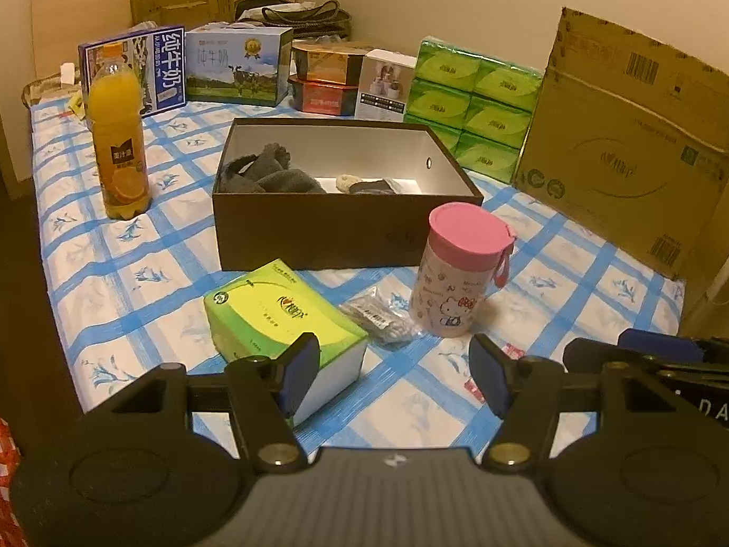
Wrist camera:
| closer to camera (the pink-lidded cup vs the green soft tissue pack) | green soft tissue pack |
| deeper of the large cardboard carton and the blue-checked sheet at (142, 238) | large cardboard carton |
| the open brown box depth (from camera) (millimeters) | 475 |
